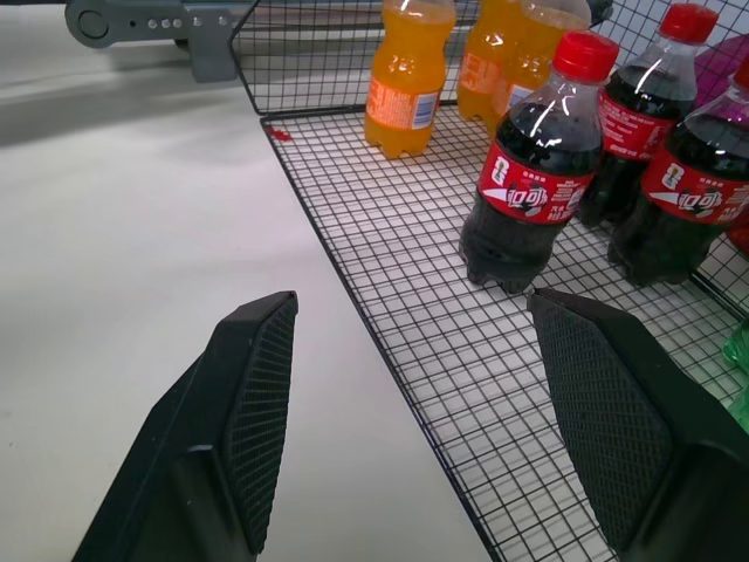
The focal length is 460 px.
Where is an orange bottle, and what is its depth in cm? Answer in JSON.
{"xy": [406, 82], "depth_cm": 36.8}
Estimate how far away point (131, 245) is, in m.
0.31
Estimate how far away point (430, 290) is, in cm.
31.3
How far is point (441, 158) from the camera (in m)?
0.43
